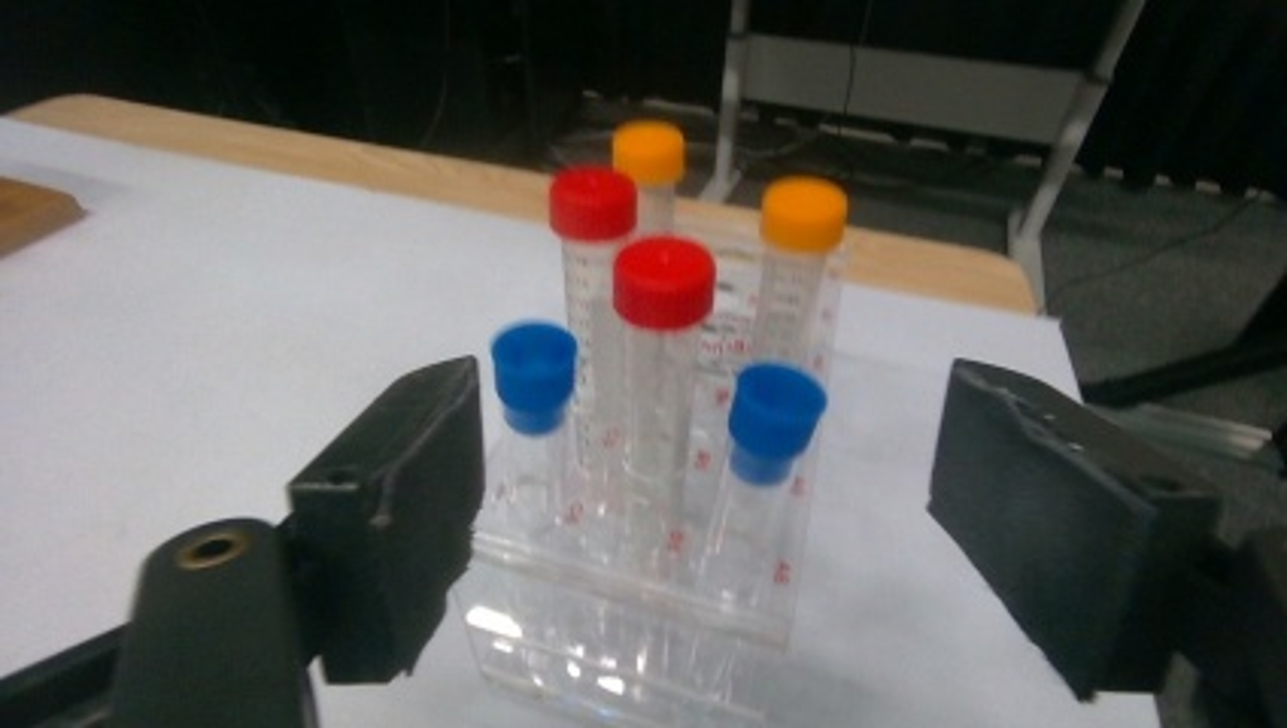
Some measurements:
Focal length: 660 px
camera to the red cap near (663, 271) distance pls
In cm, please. 12.8 cm
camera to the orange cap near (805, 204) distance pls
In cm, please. 16.2 cm
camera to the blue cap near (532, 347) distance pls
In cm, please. 12.7 cm
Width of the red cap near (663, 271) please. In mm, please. 20 mm
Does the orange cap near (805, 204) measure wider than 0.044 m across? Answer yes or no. No
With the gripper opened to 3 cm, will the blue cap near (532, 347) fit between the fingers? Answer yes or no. Yes
